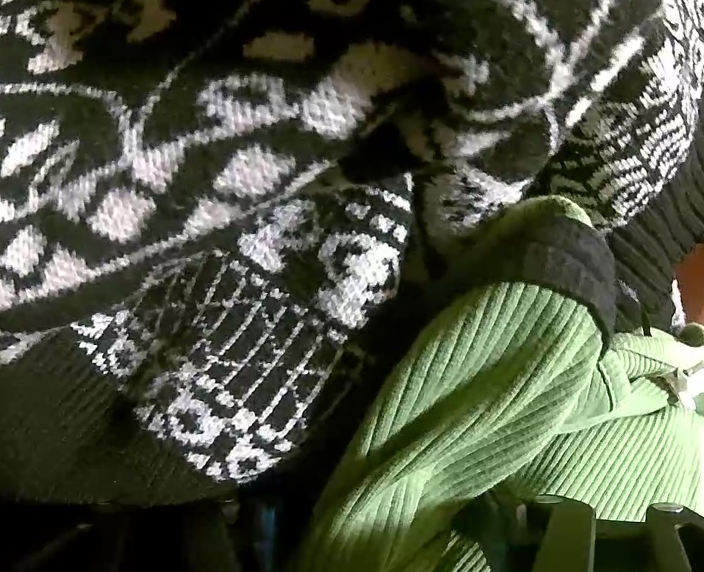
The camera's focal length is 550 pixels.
Compare the depth of the surface at (518,16) and the surface at (2,150). Which is farther? -> the surface at (2,150)
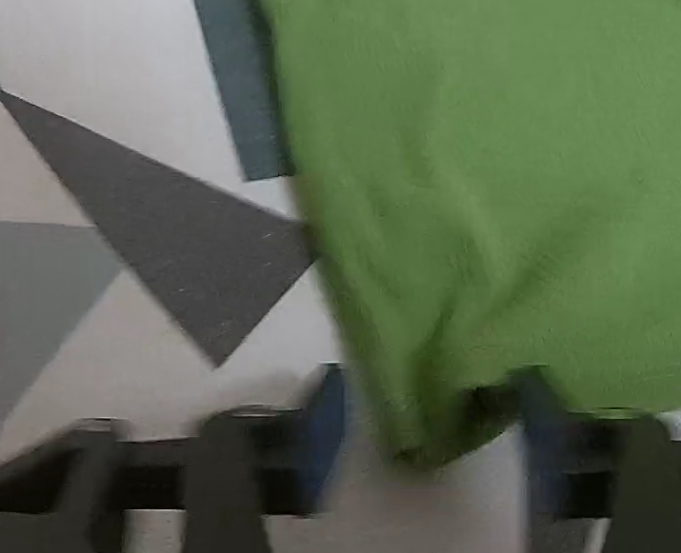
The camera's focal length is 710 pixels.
Compare the depth of the surface at (303,544) and the surface at (282,18). Which is farther? -> the surface at (282,18)
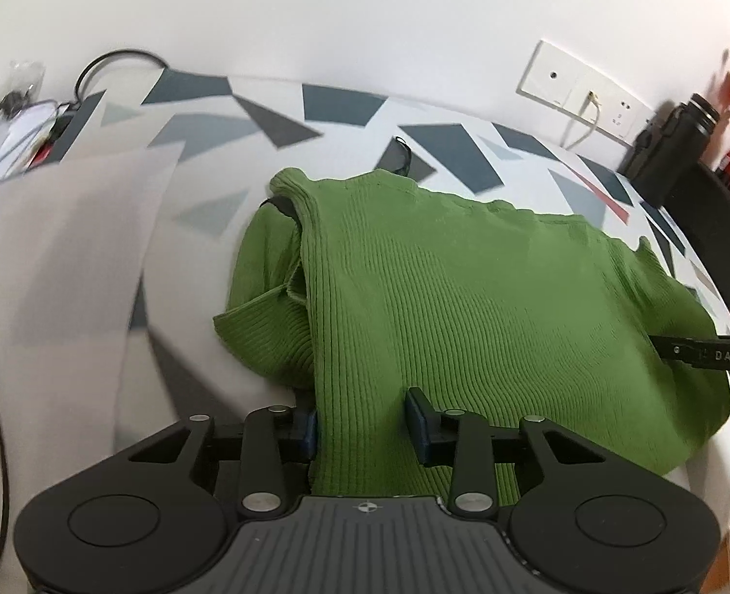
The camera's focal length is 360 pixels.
Compare the depth of the surface at (601,140) and the surface at (366,1). Which is farther? -> the surface at (601,140)
